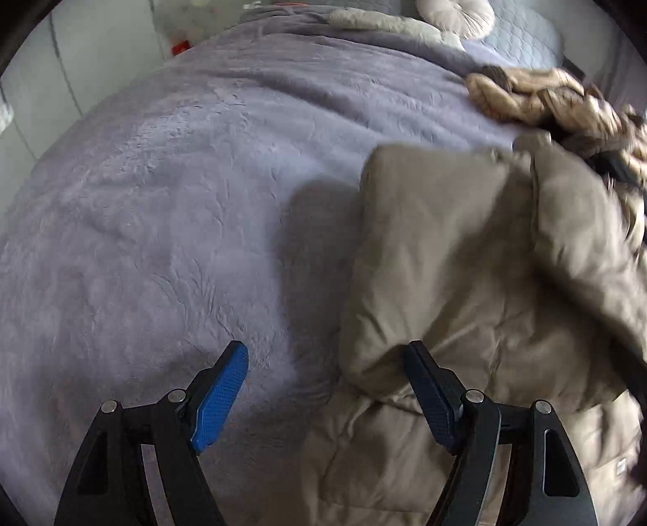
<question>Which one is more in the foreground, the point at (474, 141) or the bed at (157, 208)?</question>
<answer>Should be the bed at (157, 208).</answer>
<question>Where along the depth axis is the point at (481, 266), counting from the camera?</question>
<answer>I'd estimate 5.0in.</answer>
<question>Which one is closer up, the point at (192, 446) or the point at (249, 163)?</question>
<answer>The point at (192, 446), I think.</answer>
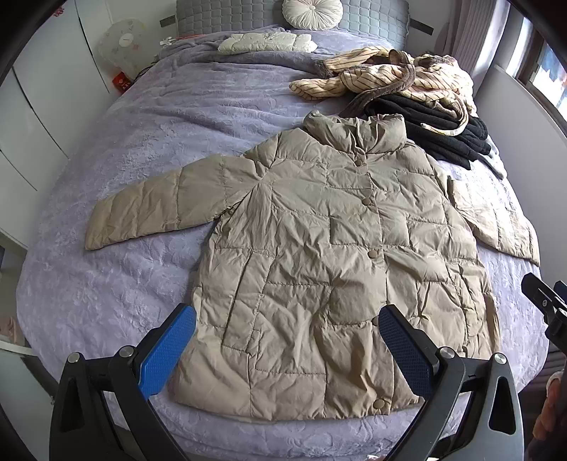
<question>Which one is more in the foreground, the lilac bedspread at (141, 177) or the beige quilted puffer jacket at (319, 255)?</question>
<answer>Should be the beige quilted puffer jacket.</answer>
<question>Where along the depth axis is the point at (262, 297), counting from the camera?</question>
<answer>I'd estimate 11.7in.</answer>
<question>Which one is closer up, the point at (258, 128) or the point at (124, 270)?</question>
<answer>The point at (124, 270), I think.</answer>
